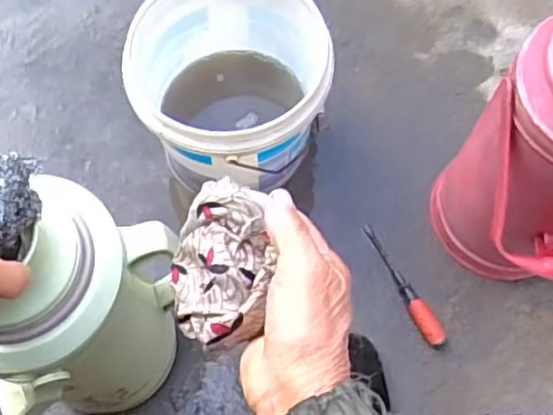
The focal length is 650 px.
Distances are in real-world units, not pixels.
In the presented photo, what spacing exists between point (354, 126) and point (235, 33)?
18.8cm

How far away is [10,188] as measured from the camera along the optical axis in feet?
1.228

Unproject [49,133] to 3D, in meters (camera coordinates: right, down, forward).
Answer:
(-0.302, -0.099, 0.843)

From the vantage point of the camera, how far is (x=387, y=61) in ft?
2.842

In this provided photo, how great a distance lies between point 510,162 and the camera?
0.572m

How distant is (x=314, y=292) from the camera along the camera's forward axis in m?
0.315

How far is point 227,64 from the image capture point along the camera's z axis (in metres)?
0.805

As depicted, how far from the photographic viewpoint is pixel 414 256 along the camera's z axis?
77.5cm

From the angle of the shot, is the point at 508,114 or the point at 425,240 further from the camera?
the point at 425,240

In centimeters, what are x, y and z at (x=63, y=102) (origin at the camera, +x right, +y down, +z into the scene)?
(-28.8, -14.2, 85.9)

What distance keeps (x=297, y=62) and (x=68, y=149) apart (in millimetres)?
320

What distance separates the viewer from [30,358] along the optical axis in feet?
1.431

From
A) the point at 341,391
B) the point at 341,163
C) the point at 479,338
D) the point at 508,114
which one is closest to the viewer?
the point at 341,391

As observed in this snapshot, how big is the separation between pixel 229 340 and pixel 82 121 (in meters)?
0.581

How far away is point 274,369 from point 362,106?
1.876 feet

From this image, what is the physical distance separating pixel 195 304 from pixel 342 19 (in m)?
0.638

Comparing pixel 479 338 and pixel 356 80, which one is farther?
pixel 356 80

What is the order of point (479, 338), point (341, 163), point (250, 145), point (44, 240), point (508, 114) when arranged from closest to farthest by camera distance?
1. point (44, 240)
2. point (508, 114)
3. point (250, 145)
4. point (479, 338)
5. point (341, 163)

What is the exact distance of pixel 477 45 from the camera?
0.880 metres

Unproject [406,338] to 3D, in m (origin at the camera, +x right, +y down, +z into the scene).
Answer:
(0.147, 0.149, 0.741)

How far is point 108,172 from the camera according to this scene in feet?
2.698

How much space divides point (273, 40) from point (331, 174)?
180 millimetres

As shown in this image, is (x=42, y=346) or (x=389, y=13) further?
(x=389, y=13)
